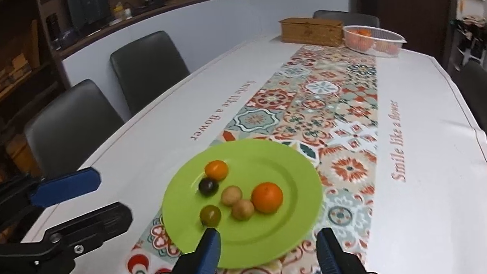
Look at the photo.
depth reading for the white basket: 72.1 cm.
width of the larger orange at (268, 196): 3.9 cm.
the smaller orange at (217, 169) to the white basket at (383, 42) dist: 79.5 cm.
